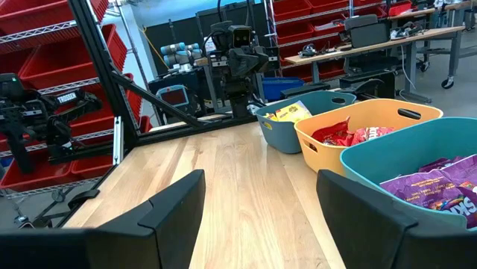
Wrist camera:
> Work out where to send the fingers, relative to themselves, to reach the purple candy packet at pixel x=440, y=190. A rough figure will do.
Right: 19 cm / down: 8 cm / forward: 12 cm.
